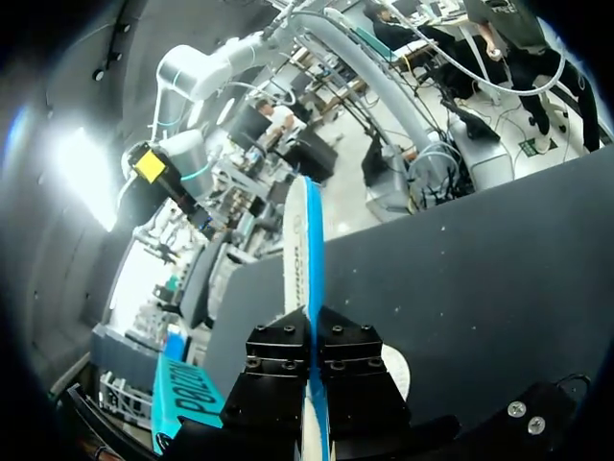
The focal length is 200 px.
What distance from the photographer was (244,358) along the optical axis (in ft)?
1.156

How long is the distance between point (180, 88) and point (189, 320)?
1238 mm

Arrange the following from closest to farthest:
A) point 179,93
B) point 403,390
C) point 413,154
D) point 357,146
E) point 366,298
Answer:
point 403,390
point 366,298
point 179,93
point 413,154
point 357,146

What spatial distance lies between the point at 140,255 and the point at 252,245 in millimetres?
3165

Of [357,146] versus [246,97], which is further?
[246,97]

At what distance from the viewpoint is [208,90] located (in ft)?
1.200

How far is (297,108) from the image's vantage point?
333.6cm

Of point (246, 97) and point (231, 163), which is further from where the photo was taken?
point (246, 97)

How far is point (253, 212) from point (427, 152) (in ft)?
6.897

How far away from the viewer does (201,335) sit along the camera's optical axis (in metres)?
1.050

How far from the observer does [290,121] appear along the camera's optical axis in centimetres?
222.3

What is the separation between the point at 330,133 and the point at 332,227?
80.64 inches

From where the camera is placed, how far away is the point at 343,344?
0.233 feet

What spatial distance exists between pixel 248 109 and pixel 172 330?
7.093 feet

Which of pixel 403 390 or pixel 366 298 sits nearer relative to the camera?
pixel 403 390

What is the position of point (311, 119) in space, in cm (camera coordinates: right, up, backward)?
(-2.2, 226.4, -348.4)

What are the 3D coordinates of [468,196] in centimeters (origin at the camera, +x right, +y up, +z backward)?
(17.8, 4.5, -17.8)

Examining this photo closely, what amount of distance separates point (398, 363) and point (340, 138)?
2.861 metres

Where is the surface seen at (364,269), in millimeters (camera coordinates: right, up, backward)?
(66, -43, -253)

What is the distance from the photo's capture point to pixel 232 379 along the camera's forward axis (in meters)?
0.340

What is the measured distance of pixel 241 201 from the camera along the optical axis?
3.642 meters

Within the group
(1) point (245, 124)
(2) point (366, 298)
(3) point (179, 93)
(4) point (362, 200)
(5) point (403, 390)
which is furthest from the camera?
(1) point (245, 124)

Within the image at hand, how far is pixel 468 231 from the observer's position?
163mm
